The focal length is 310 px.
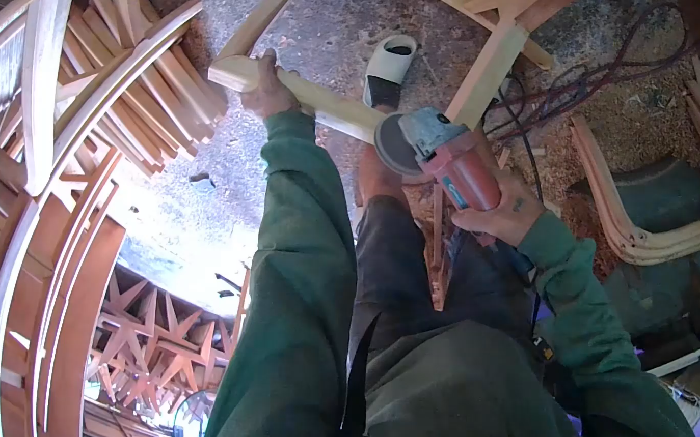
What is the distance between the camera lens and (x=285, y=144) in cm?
37.4

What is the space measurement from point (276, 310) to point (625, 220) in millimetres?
898

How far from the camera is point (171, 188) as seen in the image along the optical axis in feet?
4.457

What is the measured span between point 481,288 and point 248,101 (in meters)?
0.492

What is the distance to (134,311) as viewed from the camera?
233.5 cm

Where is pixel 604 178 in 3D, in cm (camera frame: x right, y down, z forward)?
(72.5, -11.8, 67.8)

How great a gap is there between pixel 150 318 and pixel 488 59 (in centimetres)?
292.9

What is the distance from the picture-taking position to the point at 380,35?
748 mm

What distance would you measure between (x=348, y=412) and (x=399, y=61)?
812 mm

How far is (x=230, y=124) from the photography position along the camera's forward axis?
1055 mm

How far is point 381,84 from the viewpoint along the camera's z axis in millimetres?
831

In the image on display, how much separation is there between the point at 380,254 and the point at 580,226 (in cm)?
89.4

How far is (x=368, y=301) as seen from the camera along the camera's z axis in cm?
51.6

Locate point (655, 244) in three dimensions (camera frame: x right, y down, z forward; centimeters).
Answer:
(82.3, 7.4, 54.6)

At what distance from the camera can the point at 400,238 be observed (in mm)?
575

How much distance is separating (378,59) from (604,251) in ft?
3.332

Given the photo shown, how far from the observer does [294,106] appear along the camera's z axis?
1.285 feet

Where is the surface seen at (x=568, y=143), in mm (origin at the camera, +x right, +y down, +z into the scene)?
(759, -270, 887)
